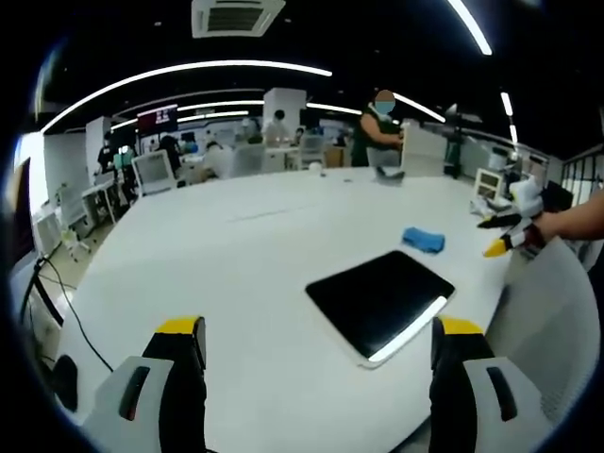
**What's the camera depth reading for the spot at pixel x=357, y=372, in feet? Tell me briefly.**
About 0.6ft from the camera.

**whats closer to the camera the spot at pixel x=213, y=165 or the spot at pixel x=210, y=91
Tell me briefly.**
Closer: the spot at pixel x=213, y=165

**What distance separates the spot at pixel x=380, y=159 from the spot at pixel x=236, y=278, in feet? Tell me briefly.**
Straight line: 5.2ft.

